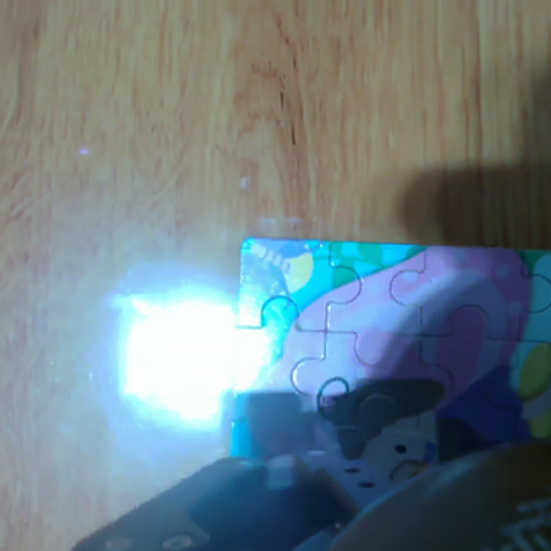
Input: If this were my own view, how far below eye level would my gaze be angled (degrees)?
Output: 88 degrees
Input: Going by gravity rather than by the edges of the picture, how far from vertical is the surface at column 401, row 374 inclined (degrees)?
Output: 89 degrees
